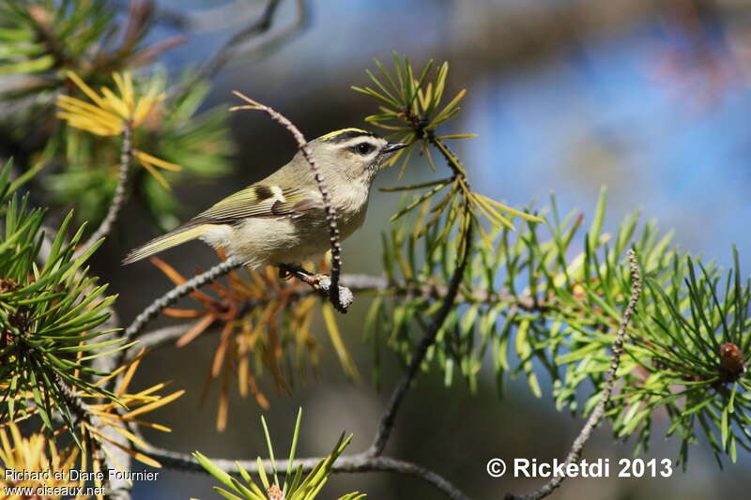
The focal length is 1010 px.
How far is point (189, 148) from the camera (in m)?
0.366
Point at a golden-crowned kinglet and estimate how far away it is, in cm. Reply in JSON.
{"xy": [289, 204], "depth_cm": 35.0}
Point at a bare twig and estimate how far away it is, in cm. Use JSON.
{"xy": [321, 188], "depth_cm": 25.2}
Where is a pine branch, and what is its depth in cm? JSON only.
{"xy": [420, 353], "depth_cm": 27.6}
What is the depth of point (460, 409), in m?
0.456
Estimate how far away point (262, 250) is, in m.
0.333
